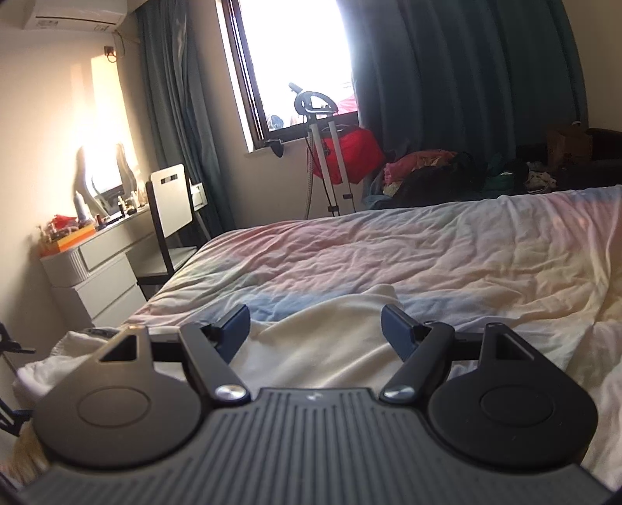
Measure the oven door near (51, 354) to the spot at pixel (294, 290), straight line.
no oven door in this image
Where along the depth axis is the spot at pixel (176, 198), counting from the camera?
149 cm
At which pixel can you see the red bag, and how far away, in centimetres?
(356, 152), 139 cm
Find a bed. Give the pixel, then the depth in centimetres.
(427, 248), 55 cm
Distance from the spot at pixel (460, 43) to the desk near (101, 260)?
226 cm
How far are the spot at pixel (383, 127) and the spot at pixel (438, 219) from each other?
110 cm
